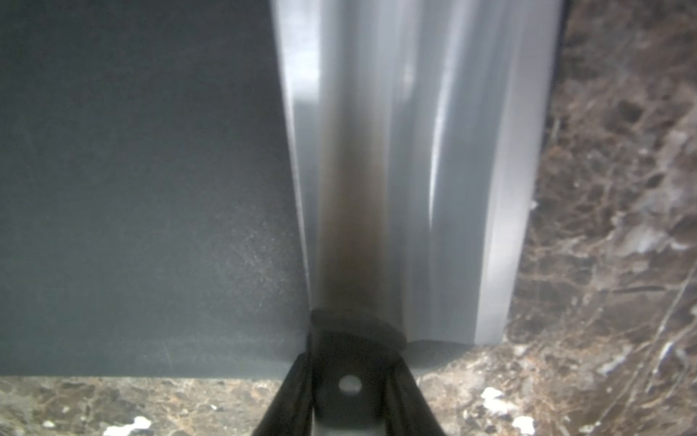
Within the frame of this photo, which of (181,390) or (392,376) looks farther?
(181,390)

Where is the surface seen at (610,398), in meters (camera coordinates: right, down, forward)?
(0.115, 0.072, 0.106)

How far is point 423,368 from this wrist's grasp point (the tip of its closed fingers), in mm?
31

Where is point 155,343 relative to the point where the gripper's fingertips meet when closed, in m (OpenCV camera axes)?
(-0.077, -0.005, 0.003)

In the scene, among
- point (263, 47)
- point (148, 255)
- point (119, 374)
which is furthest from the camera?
point (119, 374)

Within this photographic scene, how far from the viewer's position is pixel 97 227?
79 millimetres

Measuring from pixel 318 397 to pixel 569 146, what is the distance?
107mm

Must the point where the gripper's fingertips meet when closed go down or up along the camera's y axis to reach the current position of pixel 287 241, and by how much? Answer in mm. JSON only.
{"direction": "up", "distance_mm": 45}

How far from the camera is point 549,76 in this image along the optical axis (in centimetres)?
6.4

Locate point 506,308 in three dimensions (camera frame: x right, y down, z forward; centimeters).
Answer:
(6.0, 3.0, 9.0)

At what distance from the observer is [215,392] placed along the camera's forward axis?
0.360 ft

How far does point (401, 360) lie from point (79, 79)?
123mm

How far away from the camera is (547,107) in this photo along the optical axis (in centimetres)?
6.7

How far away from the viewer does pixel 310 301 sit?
3.49 inches

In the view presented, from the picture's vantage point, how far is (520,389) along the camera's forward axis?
10.5cm

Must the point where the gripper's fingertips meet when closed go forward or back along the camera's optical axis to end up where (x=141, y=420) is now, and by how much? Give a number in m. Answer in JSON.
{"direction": "forward", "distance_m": 0.021}

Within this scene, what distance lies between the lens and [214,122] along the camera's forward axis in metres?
0.07

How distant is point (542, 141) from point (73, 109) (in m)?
0.13

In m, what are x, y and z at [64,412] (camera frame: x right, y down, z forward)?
(-0.131, 0.083, 0.114)

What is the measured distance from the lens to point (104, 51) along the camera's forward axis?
6.2 centimetres

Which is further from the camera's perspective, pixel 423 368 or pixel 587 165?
pixel 423 368

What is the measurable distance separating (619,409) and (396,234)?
0.13 meters

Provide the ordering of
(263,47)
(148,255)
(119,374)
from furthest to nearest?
(119,374), (148,255), (263,47)

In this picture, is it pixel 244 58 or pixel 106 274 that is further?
pixel 106 274

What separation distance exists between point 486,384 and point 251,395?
0.10 metres

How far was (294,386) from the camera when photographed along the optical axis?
74 mm
